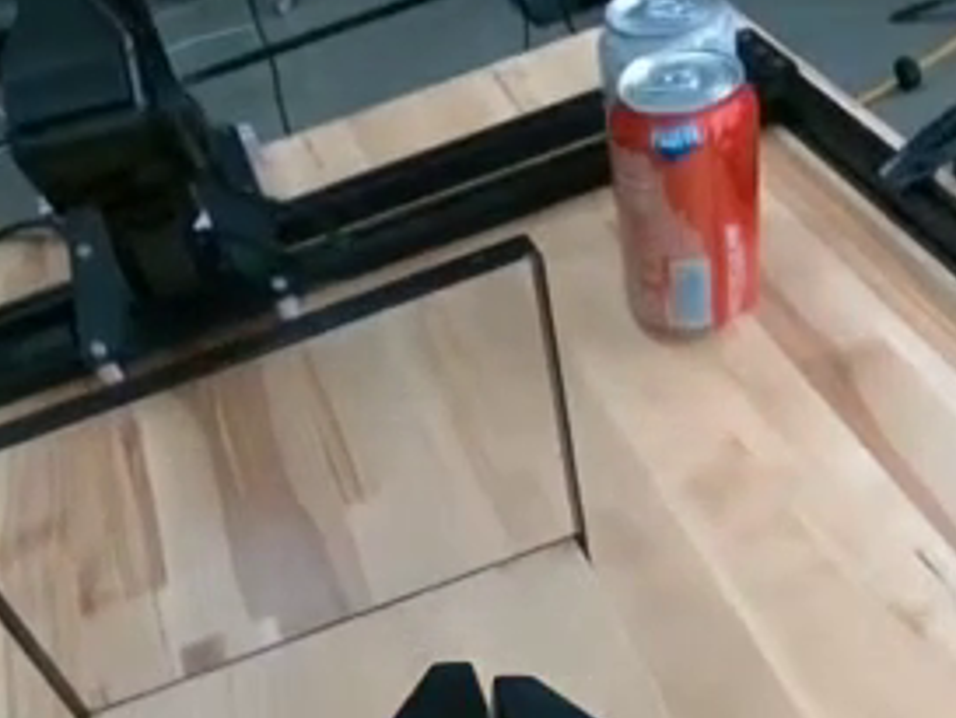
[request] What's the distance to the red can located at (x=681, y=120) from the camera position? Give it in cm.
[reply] 48.1 cm
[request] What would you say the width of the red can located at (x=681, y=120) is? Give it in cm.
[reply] 6.4 cm
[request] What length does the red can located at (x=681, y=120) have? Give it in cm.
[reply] 12.9 cm
